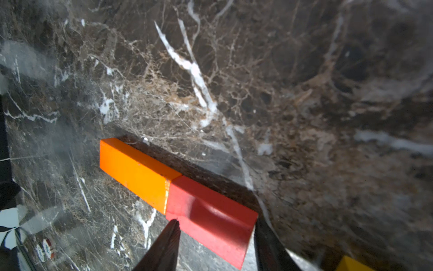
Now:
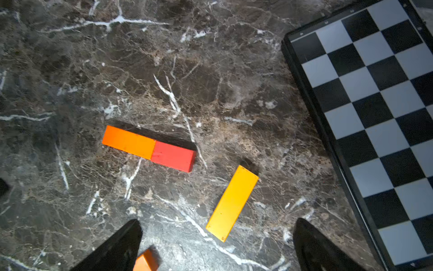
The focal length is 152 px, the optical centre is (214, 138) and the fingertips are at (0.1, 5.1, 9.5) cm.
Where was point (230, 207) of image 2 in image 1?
out of view
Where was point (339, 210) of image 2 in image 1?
out of view
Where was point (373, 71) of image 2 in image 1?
out of view
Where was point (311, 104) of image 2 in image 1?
out of view
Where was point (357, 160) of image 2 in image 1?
out of view
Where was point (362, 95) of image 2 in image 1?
out of view
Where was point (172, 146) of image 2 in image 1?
[204, 193]
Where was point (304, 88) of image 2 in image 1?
out of view
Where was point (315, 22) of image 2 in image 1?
out of view
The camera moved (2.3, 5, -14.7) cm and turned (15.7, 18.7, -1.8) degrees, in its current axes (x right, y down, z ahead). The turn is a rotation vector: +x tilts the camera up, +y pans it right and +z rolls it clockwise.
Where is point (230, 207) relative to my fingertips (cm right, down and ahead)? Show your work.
In image 1: out of view, so can't triangulate
Depth: about 19.9 cm
Right of the camera: about 2.1 cm
Down from the camera: about 8.4 cm
Offset = (right, down, depth) - fingertips = (2.1, 8.4, 19.9) - (0.1, 5.1, 9.5) = (2.0, 3.3, 10.4) cm
Between the fingers? no
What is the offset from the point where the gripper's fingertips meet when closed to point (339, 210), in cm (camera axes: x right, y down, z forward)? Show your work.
In image 1: out of view, so can't triangulate
Depth: about 19.3 cm
Right of the camera: about 16.0 cm
Down from the camera: about 8.5 cm
Offset = (right, down, depth) - fingertips = (16.0, 8.5, 19.3) - (0.1, 5.1, 9.5) = (15.9, 3.4, 9.8) cm
Between the fingers? no
